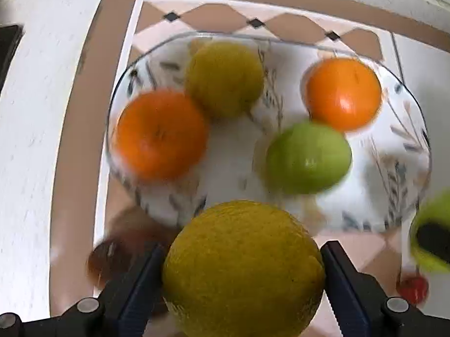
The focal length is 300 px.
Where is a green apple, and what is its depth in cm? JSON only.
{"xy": [307, 157], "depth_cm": 18.9}
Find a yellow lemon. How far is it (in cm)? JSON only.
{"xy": [243, 277], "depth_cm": 8.7}
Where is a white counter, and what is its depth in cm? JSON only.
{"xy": [33, 152], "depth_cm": 22.1}
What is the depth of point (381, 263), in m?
0.243
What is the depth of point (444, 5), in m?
0.283
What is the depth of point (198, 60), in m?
0.202
